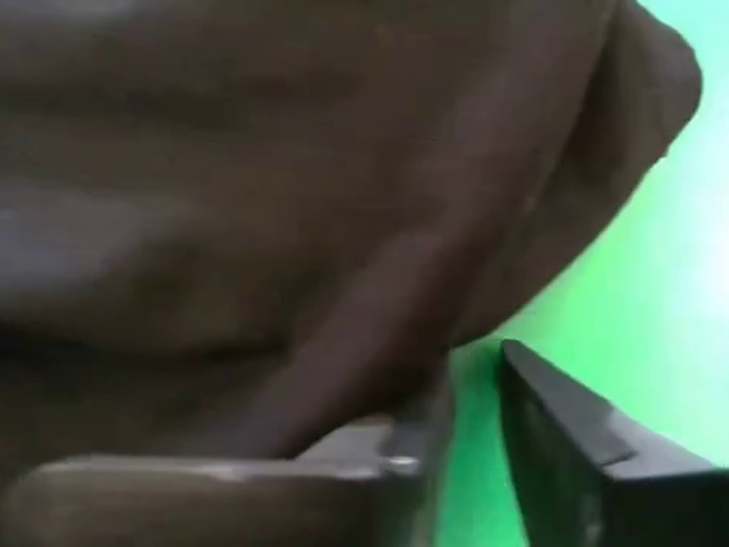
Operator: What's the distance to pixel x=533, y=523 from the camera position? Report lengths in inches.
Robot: about 3.0 inches
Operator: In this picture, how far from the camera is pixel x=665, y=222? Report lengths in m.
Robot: about 0.115 meters
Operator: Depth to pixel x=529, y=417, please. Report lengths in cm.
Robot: about 7.6 centimeters
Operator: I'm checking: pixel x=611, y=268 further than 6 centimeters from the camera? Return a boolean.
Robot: true
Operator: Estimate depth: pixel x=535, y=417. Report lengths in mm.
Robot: about 73 millimeters
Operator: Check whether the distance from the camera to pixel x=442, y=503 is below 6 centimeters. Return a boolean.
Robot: false
